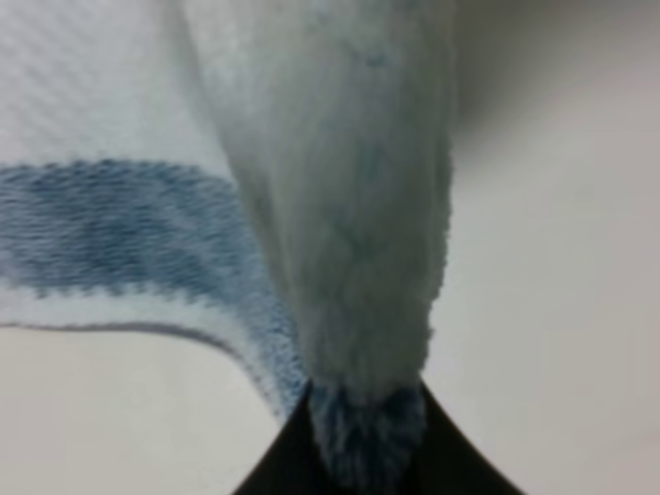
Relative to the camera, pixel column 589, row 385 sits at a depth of 250 mm.
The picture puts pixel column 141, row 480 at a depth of 295 mm.
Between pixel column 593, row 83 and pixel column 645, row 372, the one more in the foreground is pixel column 593, row 83.
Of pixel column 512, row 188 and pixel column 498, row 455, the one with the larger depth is pixel column 498, row 455.
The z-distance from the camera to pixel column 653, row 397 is 250 mm.
